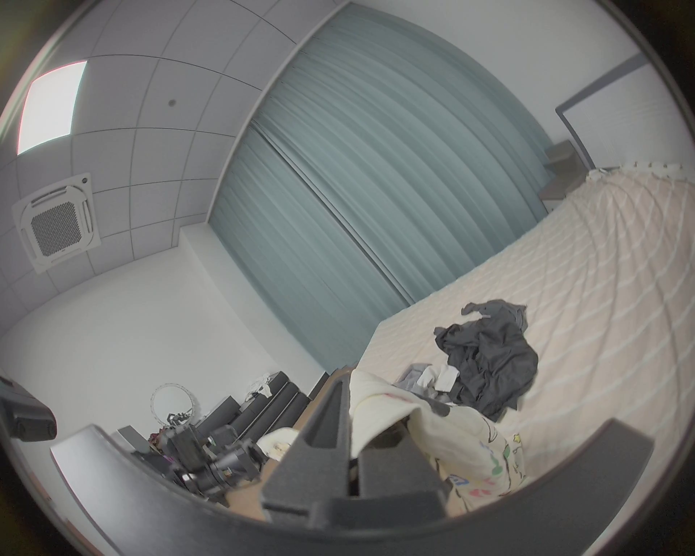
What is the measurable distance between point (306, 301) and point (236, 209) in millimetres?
1460

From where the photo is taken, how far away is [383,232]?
150.0 centimetres

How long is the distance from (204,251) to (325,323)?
1.91 meters

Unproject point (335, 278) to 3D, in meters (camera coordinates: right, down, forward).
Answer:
(-0.111, 0.010, 1.840)

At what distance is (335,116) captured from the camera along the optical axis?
127.1 centimetres

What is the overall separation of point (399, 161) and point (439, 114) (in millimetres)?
484

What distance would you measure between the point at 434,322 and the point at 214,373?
7.807 ft

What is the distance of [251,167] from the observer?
1767 millimetres

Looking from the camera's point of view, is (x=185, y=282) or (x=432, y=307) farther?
(x=185, y=282)

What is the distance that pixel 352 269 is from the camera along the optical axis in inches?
67.85

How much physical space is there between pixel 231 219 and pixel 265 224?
26.37 inches

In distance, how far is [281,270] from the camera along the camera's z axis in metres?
2.10

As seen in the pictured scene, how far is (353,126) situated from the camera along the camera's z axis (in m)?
1.26

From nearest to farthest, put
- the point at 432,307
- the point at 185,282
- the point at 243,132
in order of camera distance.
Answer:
the point at 432,307 < the point at 243,132 < the point at 185,282

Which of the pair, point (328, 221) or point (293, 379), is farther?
point (293, 379)

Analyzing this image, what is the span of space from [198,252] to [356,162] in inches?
89.36

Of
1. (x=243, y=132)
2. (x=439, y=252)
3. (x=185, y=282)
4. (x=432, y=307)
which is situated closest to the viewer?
(x=432, y=307)

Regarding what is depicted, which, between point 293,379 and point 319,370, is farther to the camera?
point 319,370

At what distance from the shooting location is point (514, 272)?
0.71 meters

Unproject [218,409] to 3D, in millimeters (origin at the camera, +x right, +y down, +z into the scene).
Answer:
(-1259, 1292, 1366)

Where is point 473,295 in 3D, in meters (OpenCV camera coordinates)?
(0.653, 0.091, 0.853)

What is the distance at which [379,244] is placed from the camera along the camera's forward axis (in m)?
1.55

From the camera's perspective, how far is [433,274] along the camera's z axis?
1454mm
